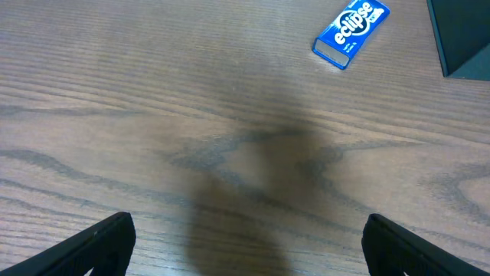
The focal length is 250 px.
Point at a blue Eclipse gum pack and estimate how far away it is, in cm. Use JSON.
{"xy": [338, 44], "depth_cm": 22.6}
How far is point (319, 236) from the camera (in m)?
0.187
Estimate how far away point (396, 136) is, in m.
0.216
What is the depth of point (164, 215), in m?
0.192
